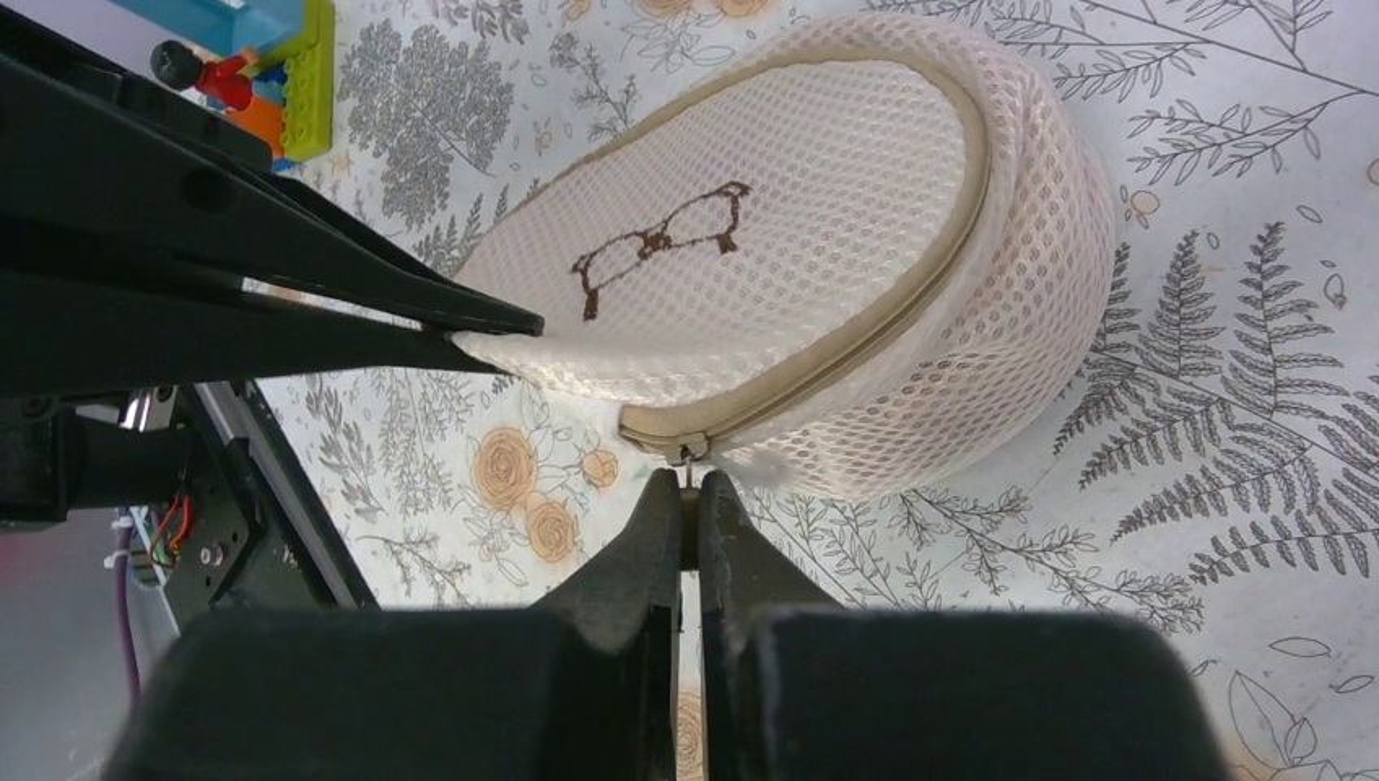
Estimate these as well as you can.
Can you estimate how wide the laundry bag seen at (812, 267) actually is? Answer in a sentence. The laundry bag seen at (812, 267) is roughly 4.9 in across.
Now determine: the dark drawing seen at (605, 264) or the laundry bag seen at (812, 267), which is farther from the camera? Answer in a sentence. When the dark drawing seen at (605, 264) and the laundry bag seen at (812, 267) are compared by camera distance, the farther is the dark drawing.
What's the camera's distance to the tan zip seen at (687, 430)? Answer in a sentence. The distance from the camera to the tan zip seen at (687, 430) comes out to 5.7 in.
